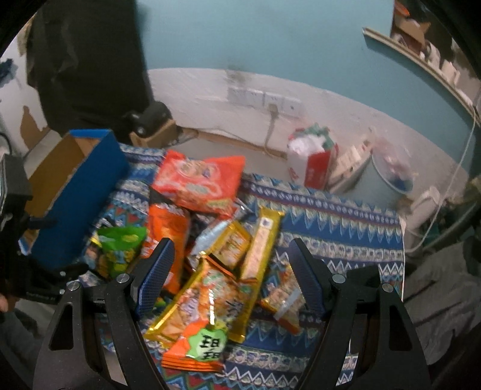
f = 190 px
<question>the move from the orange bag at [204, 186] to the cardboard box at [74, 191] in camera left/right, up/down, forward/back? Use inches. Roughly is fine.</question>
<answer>10 inches to the left; 0 inches down; 1 inch back.</answer>
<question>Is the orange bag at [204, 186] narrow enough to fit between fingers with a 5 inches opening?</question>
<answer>Yes.</answer>
